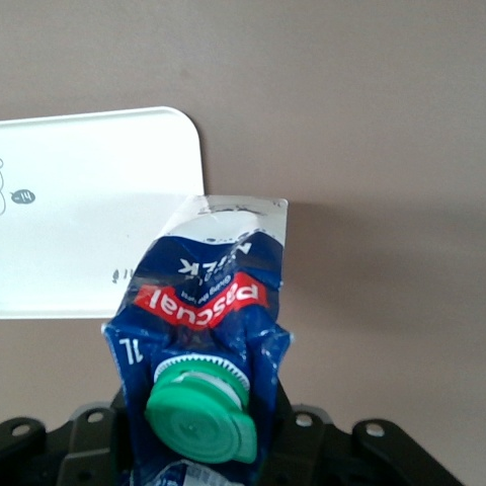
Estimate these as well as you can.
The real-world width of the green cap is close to 0.028 m.
